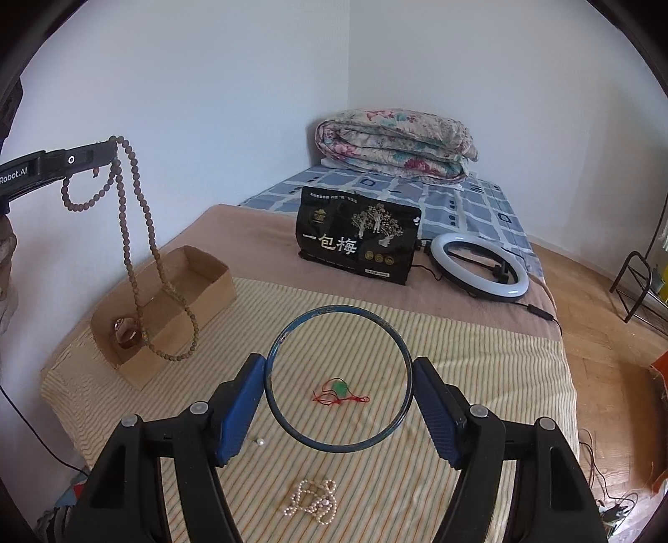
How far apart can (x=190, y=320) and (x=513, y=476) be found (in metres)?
0.51

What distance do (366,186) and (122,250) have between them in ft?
2.85

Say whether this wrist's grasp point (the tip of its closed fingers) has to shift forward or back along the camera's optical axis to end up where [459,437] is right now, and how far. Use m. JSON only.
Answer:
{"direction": "back", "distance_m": 0.070}

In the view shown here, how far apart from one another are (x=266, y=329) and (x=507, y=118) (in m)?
1.65

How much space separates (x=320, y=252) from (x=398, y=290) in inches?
6.78

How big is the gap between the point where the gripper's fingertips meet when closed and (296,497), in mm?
210

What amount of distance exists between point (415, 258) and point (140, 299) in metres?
0.59

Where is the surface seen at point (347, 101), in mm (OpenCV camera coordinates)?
(75, -1209, 1327)

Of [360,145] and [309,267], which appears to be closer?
[309,267]

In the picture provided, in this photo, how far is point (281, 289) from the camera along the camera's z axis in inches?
18.18

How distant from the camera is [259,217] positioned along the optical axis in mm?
681

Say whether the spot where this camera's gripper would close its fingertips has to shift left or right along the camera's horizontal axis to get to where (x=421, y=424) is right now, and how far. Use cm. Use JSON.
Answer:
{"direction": "right", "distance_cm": 10.5}

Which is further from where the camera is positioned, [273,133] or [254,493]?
[273,133]

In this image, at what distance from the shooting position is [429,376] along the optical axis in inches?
3.49

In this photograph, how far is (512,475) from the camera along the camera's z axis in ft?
0.66

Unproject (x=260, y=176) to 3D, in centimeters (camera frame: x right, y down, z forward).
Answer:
(-29.4, -43.9, 90.0)

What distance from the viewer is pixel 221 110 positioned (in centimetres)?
59.7

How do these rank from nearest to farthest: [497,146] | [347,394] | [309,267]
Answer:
[347,394] → [309,267] → [497,146]

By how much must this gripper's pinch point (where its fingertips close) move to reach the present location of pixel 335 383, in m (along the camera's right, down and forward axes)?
(-0.002, 0.087, 0.193)

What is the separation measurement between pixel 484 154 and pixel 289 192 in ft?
3.94

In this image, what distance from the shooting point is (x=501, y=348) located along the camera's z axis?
1.165ft

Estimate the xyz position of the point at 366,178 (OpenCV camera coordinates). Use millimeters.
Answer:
(135, -486, 1044)

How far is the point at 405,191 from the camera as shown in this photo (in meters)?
0.93

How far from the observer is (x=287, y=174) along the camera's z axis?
1.06 metres

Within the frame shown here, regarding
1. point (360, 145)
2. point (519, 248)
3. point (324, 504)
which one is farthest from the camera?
point (360, 145)

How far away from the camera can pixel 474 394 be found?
0.30 m

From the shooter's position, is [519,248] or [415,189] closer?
[519,248]
